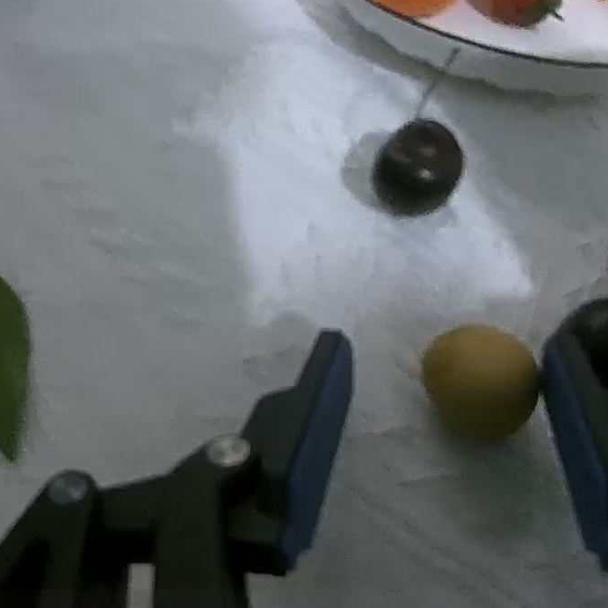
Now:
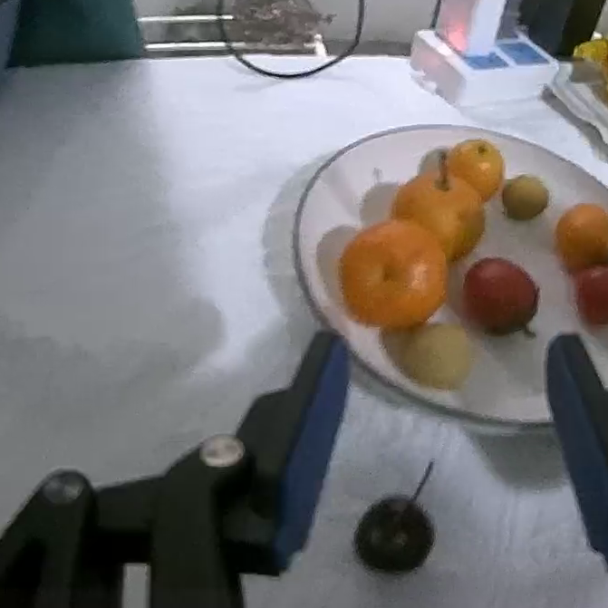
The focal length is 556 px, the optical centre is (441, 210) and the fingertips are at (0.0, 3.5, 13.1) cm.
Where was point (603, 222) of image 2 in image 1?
out of view
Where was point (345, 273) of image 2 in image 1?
out of view
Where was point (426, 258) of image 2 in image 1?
out of view
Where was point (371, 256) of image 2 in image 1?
out of view
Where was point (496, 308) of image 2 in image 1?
out of view
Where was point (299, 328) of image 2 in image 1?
[323, 25]
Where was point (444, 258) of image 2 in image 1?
out of view
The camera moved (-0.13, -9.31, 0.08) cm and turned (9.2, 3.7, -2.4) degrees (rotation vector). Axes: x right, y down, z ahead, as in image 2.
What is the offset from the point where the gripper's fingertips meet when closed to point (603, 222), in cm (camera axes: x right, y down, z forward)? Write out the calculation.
Match in image 1: out of view, so can't triangulate
Depth ≈ 26.7 cm
Right of the camera ≈ 8.0 cm
Down from the camera ≈ 0.6 cm
Offset = (right, down, depth) − fingertips = (8.0, 0.6, 26.7) − (0.0, 3.5, 13.1) = (8.0, -2.9, 13.6) cm
Between the fingers? no
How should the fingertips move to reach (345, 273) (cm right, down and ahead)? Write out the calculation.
Match in image 1: out of view, so can't triangulate
Depth ≈ 21.2 cm
Right of the camera = (x − centre x) × depth / focal length = (345 − 441) × 21.2 / 556 = -3.7 cm
Down from the camera = (y − centre y) × depth / focal length = (273 − 210) × 21.2 / 556 = 2.4 cm
Offset = (right, down, depth) − fingertips = (-3.7, 2.4, 21.2) − (0.0, 3.5, 13.1) = (-3.7, -1.1, 8.1) cm
Between the fingers? no
